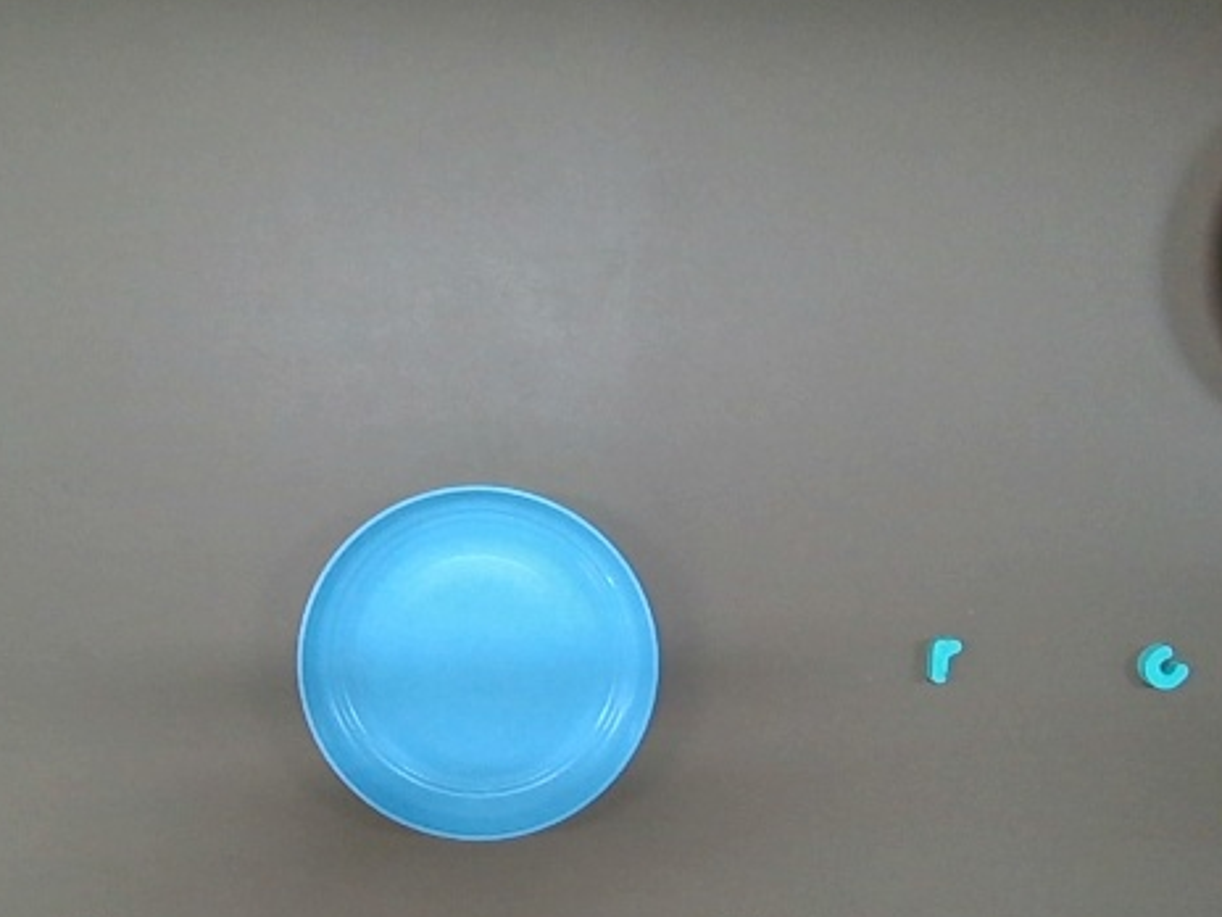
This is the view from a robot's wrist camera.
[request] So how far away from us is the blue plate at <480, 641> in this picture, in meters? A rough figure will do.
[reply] 0.58
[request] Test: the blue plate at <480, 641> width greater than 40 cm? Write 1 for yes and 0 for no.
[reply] 0
